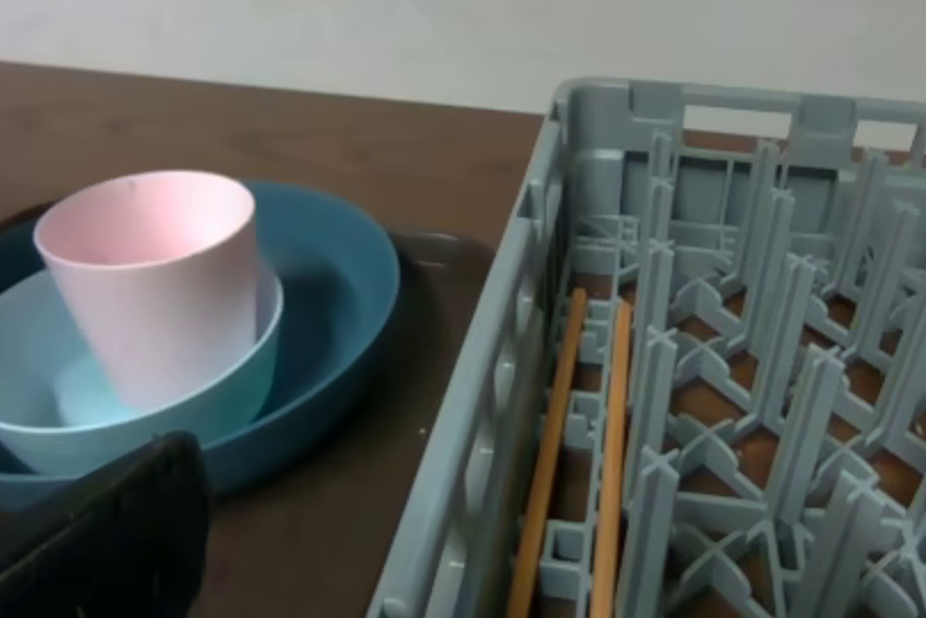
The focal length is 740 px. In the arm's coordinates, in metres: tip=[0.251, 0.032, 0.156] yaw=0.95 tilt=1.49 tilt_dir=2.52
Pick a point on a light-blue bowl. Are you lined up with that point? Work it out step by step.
Light-blue bowl: pixel (33, 378)
Where the gripper would land if lowered vertically: below the picture
Error right in the picture ≈ -0.211 m
Error up in the picture ≈ 0.160 m
Picture right, in the arm's axes = (cos(yaw), sin(yaw)) = (cos(0.95), sin(0.95)) = (0.582, 0.813)
Picture up, in the arm's axes = (-sin(yaw), cos(yaw)) = (-0.813, 0.582)
Move = error right · picture right + error up · picture up = -0.211 · (0.582, 0.813) + 0.160 · (-0.813, 0.582) = (-0.253, -0.078) m
New position = tip + move = (0.251, 0.032) + (-0.253, -0.078) = (-0.002, -0.046) m
Distance to move = √((-0.253)² + (-0.078)²) = 0.265 m
Lined up (within 0.02 m)? 0.265 ≥ 0.02, so no
